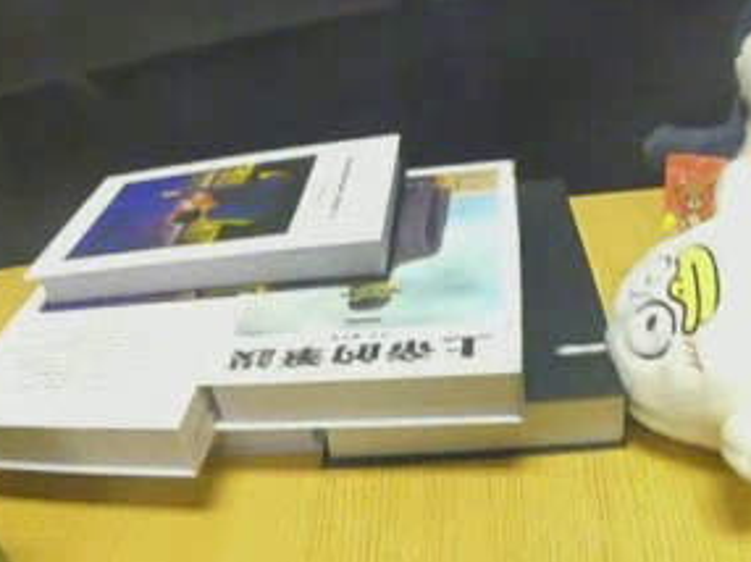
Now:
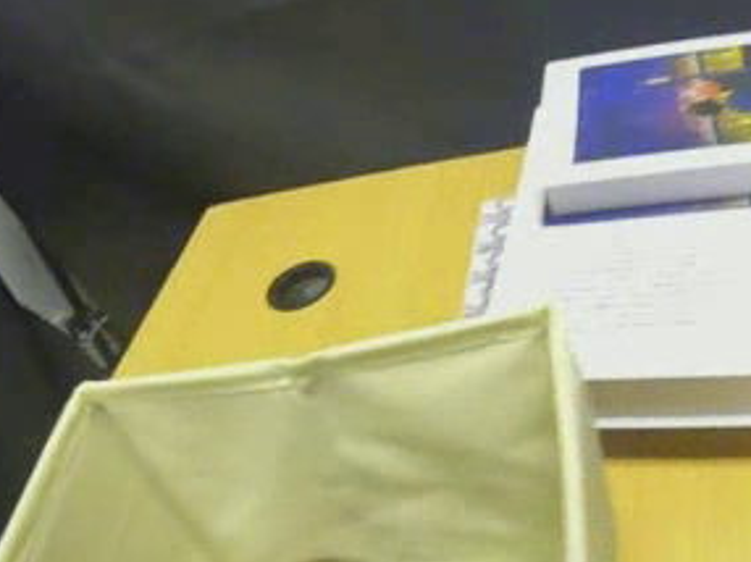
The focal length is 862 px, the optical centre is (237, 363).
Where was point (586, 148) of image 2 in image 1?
[81, 248]
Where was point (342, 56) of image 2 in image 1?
out of view
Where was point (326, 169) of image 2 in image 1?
out of view
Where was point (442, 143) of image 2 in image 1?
hidden
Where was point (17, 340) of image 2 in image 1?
out of view
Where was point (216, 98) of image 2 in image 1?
out of view
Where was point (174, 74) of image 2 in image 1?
out of view
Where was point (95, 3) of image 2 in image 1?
out of view
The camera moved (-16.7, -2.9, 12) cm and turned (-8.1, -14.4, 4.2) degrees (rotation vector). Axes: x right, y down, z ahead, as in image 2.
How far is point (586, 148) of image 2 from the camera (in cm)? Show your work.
Same point in image 1: (81, 248)
Lens distortion: too large to triangulate
Depth ~ 43.8 cm
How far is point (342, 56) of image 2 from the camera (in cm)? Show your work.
Same point in image 1: out of view, so can't triangulate
Depth ~ 72.3 cm
